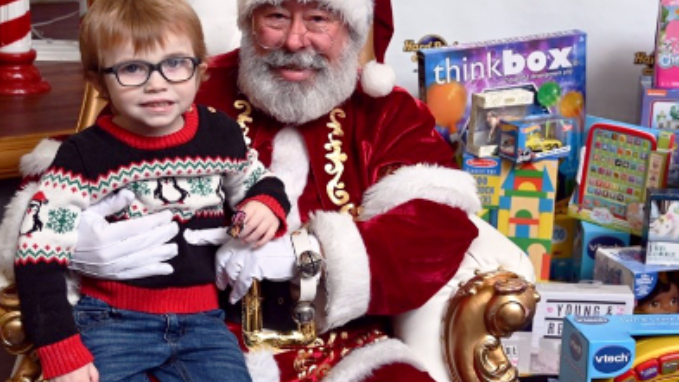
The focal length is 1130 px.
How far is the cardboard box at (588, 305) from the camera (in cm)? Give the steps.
Edge pixels: (535, 312), (633, 311)
True size ≈ 23.0 cm
Size in pixels = sqrt((633 - 535)^2 + (312 - 311)^2) = 98 px
Distance = focal length * true size / size in pixels = 1130 * 23.0 / 98 = 265.2 cm
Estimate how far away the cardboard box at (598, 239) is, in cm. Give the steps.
Edge pixels: (586, 221), (586, 281)
True size ≈ 15.4 cm
Size in pixels = 281 - 221 = 60 px
Distance = focal length * true size / size in pixels = 1130 * 15.4 / 60 = 290.0 cm
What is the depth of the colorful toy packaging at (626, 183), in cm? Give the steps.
Edge pixels: (635, 125), (608, 227)
True size ≈ 26.9 cm
Size in pixels = sqrt((635 - 608)^2 + (227 - 125)^2) = 106 px
Distance = focal length * true size / size in pixels = 1130 * 26.9 / 106 = 286.8 cm
